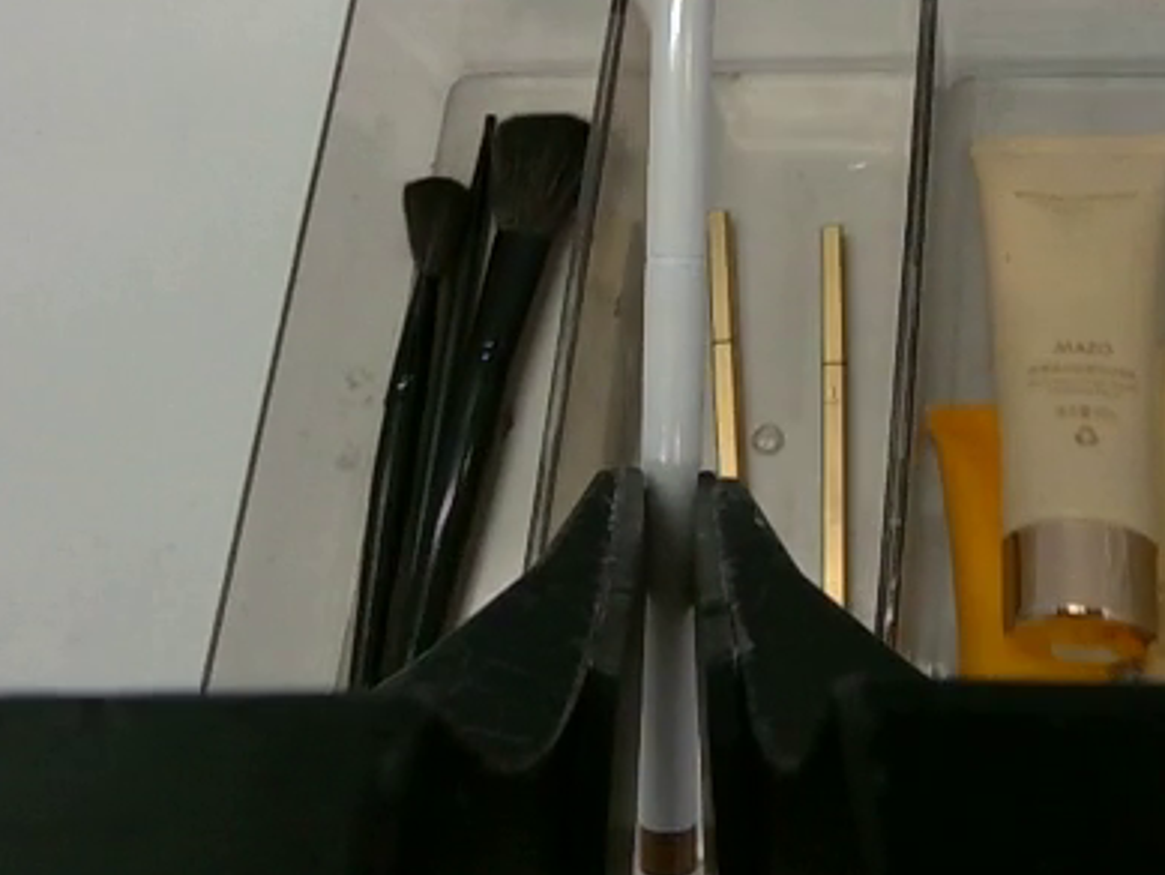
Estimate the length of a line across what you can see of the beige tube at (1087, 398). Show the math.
True size ≈ 3.5 cm
Edges: (998, 398), (1157, 398)
Size in pixels = 1157 - 998 = 159 px
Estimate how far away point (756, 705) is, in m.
0.077
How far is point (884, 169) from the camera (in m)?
0.340
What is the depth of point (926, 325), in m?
0.323
